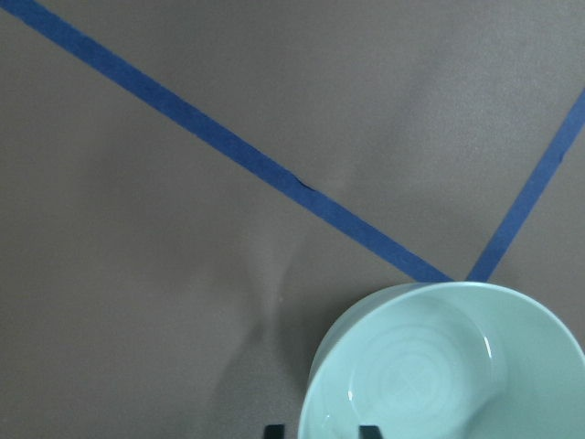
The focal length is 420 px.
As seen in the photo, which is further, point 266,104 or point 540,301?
point 540,301

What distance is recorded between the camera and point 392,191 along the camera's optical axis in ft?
0.65

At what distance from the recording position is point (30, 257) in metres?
0.18

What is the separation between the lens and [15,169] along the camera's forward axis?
18.0cm

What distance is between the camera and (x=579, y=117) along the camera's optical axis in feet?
0.67

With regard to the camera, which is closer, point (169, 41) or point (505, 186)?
point (169, 41)

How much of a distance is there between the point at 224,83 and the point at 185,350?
0.12 metres

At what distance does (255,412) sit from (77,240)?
0.11 metres

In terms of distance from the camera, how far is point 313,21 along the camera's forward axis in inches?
7.36

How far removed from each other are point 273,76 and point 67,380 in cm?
16.4

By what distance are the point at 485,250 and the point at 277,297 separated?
0.10 m

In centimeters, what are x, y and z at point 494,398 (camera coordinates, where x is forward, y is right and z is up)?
(20.1, 9.6, -8.4)

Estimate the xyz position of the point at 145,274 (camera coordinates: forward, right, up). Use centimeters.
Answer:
(18.9, -6.5, -2.4)

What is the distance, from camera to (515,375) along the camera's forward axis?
0.19 metres

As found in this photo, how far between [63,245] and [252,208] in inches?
3.29

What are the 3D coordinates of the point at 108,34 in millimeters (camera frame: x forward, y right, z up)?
(179, -78, 79)

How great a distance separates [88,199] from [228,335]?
0.09 meters

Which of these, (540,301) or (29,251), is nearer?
(29,251)

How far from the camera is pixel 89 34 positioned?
178 mm

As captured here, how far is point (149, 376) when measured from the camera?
0.19 metres

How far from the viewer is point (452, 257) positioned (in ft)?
0.66
